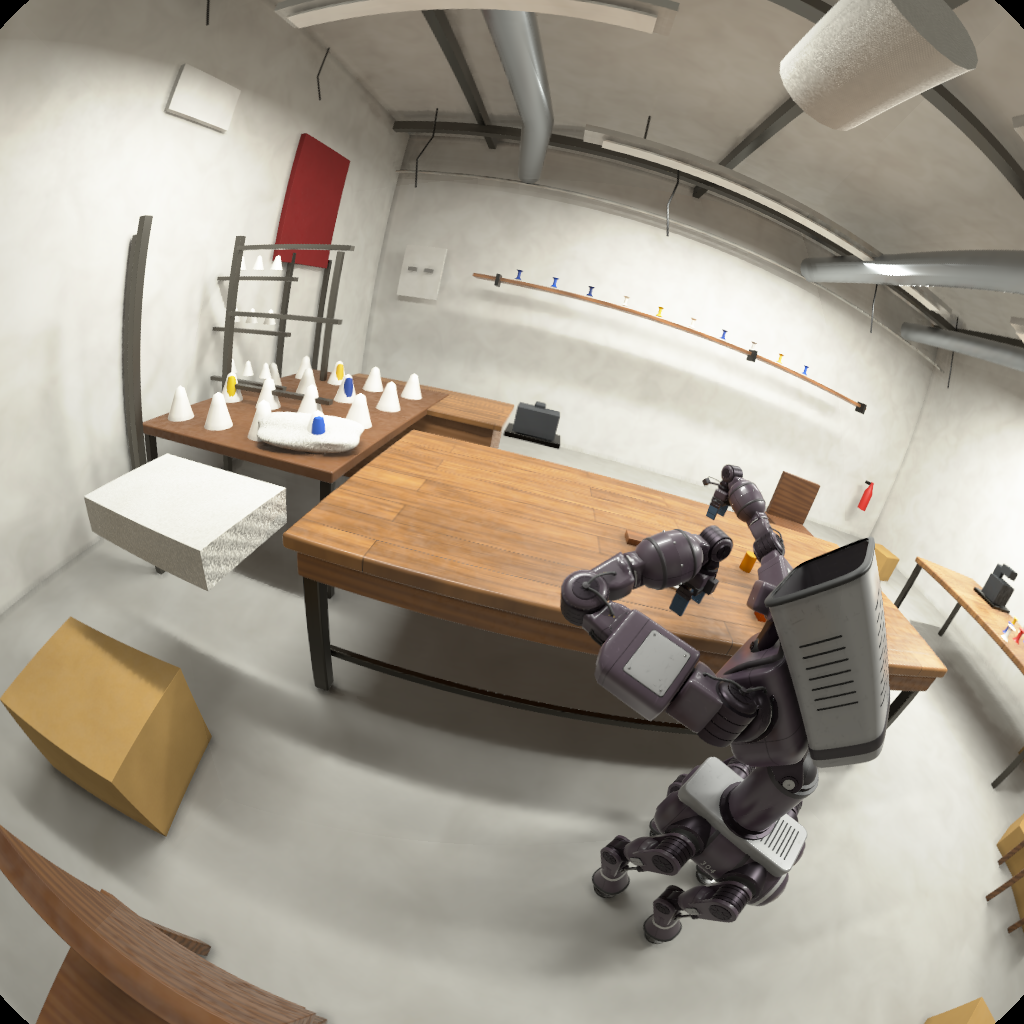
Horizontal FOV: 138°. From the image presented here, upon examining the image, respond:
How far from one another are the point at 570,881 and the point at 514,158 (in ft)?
21.575

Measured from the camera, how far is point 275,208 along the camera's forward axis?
2.579m

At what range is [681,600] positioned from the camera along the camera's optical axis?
939mm

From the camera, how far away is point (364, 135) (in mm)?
3181

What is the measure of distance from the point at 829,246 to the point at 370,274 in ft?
19.480

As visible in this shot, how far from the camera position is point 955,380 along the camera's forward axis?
148.17 inches

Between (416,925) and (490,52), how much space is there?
17.246 feet

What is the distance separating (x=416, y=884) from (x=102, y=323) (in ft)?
10.359

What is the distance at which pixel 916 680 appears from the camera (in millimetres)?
1237

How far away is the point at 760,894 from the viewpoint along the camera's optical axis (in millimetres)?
644

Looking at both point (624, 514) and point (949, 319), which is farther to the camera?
point (949, 319)

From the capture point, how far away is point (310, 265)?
132.63 inches

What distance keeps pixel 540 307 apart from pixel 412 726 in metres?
4.939

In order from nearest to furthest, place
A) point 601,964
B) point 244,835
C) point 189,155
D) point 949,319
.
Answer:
point 601,964 → point 244,835 → point 189,155 → point 949,319

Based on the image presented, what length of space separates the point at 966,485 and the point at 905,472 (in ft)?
4.609

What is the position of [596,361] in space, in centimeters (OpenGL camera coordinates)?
(109.4, 194.8, -518.7)

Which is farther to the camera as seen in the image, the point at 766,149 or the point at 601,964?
the point at 766,149

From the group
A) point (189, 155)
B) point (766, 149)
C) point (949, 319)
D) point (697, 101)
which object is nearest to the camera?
point (189, 155)

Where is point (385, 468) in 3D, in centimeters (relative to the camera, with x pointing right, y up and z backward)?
(-56.6, 19.5, -183.6)

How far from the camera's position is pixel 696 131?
2.634m

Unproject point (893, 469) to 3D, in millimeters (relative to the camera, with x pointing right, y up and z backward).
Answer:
(6442, 718, -5097)

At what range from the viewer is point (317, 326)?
3.972 metres

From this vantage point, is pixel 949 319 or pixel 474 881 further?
pixel 949 319
